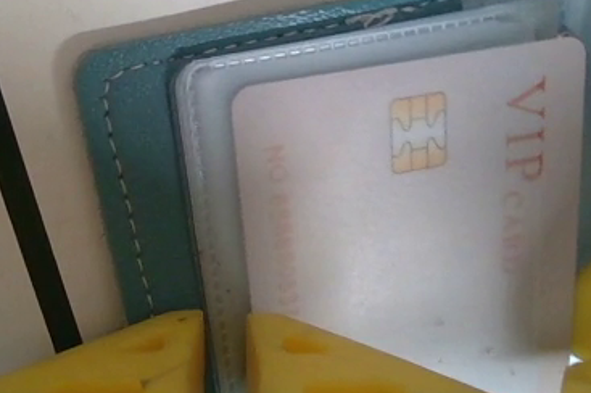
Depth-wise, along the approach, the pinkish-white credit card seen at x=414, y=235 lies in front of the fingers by 0.9 cm.
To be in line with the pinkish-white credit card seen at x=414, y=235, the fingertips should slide 2.9 cm right.
